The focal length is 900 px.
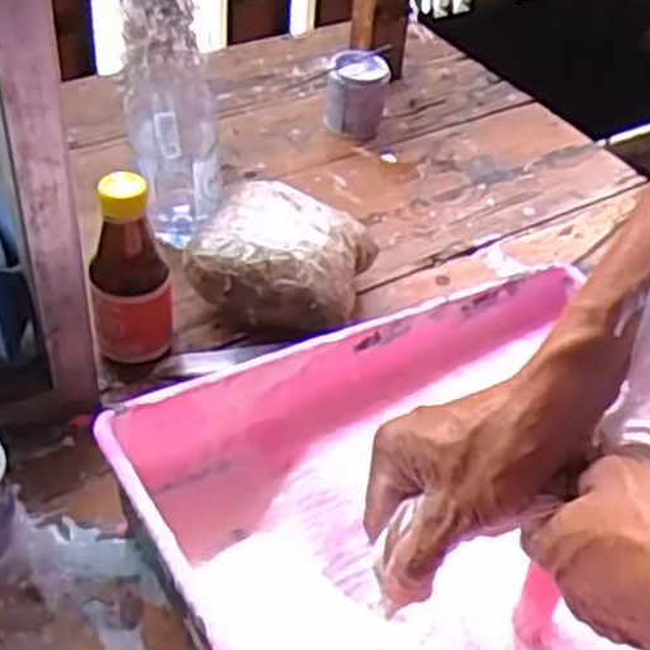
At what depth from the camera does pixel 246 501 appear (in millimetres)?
543

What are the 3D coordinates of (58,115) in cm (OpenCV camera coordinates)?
(-13.0, -10.3, 44.0)

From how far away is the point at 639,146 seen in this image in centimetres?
223.8

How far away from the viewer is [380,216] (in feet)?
2.502

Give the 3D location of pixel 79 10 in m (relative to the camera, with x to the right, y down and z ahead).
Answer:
(-0.341, -0.436, 1.240)

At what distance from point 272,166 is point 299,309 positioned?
0.234m

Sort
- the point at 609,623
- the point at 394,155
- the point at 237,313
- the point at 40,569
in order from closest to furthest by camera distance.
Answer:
the point at 609,623 → the point at 40,569 → the point at 237,313 → the point at 394,155

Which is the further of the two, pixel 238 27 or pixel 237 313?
pixel 238 27

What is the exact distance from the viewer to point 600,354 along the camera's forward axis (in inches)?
14.58

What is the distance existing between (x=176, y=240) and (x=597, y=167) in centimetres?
40.7

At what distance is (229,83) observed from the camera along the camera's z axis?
908 mm

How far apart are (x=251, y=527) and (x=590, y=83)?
1.769 metres

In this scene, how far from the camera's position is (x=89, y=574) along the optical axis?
51.0 centimetres

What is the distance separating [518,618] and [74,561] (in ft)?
0.804

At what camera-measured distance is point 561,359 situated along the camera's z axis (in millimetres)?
370

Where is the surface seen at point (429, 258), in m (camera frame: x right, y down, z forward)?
(0.085, -0.055, 0.733)

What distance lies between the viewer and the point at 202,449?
542 millimetres

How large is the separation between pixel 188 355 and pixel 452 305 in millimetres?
182

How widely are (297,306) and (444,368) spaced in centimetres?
10.9

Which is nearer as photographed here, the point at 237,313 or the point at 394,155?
the point at 237,313

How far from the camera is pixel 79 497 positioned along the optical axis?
1.770ft

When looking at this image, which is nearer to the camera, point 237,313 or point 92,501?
point 92,501

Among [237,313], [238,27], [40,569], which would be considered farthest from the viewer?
[238,27]
